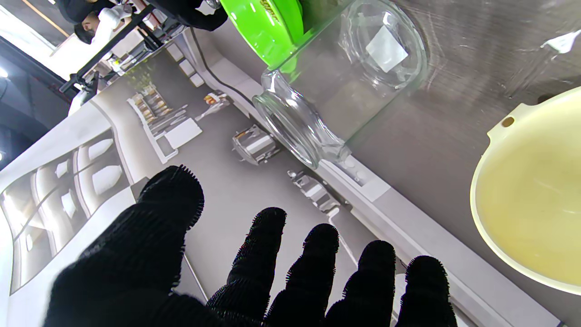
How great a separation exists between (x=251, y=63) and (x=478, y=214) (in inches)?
27.30

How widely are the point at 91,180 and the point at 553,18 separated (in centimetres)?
100.2

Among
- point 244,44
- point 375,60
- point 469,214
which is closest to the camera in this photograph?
point 375,60

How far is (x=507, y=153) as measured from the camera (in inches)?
6.83

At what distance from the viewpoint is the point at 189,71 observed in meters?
0.947

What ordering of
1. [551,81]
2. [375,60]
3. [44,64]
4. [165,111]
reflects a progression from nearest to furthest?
[551,81], [375,60], [165,111], [44,64]

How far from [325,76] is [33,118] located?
4767 millimetres

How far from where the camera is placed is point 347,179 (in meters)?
0.564

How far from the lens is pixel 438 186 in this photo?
374mm

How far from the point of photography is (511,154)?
173 millimetres

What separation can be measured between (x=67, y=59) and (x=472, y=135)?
400.6 cm

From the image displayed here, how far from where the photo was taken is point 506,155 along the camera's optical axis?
17.4cm

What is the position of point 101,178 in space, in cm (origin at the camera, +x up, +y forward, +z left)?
(-1.6, 77.2, 57.1)

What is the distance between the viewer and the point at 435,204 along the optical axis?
1.376 feet

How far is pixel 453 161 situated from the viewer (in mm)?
303

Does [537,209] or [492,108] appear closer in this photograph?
[537,209]

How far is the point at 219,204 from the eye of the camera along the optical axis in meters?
0.622

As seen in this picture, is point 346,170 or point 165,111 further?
point 165,111

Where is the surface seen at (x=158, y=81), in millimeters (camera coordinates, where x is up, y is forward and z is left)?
(360, 967, 490)

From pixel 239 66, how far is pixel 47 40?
349.4 centimetres

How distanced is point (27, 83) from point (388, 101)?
4.732 meters

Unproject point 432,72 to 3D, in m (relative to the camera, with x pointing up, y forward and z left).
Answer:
(0.096, 0.234, -0.141)

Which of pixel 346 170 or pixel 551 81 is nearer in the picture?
pixel 551 81
